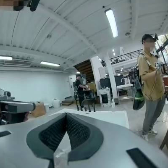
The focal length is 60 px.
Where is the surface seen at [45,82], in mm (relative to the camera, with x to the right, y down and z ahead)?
(-2387, -63, 3523)

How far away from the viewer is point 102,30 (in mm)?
1892

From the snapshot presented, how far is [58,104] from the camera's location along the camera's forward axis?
363.1cm

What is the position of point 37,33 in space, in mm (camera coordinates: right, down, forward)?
(-1245, -1489, 1185)

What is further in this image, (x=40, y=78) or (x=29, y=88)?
(x=40, y=78)

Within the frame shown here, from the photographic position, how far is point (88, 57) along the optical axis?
3432 mm

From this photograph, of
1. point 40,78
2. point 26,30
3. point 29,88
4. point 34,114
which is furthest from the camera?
point 40,78

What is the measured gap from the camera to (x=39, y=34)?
4.081 ft

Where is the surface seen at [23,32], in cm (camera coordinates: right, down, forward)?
(-153.9, -144.9, 90.7)

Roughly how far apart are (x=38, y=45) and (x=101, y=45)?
2772mm

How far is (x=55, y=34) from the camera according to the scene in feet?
4.962

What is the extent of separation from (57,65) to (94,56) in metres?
2.034

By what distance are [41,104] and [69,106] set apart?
63.51 inches

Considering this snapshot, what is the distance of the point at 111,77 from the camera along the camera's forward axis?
9.865 feet

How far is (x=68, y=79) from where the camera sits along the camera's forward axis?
5.283 metres

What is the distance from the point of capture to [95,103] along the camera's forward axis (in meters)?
3.446

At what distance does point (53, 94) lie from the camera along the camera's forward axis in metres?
3.886

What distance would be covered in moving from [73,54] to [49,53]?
3.950ft

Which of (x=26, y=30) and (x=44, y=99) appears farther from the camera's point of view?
(x=44, y=99)

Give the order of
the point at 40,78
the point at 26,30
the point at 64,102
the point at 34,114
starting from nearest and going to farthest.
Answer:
the point at 26,30 < the point at 34,114 < the point at 40,78 < the point at 64,102

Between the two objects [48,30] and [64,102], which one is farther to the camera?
[64,102]

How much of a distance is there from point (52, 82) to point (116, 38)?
4382 millimetres

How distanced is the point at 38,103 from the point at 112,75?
380.5 cm
